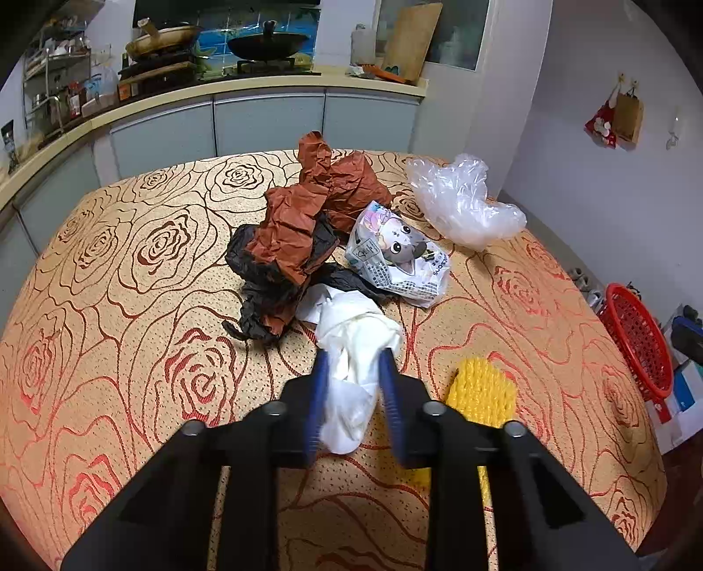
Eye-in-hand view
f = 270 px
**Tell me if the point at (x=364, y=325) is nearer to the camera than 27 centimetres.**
yes

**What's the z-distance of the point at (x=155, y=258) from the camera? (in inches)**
The point at (x=155, y=258) sits about 7.4 inches away.

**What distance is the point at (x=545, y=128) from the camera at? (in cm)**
About 139.6 centimetres from the camera.

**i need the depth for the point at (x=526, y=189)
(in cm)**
179.8 centimetres.

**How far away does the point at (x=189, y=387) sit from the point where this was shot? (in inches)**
I'd say 4.9 inches.

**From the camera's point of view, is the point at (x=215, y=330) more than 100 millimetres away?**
yes

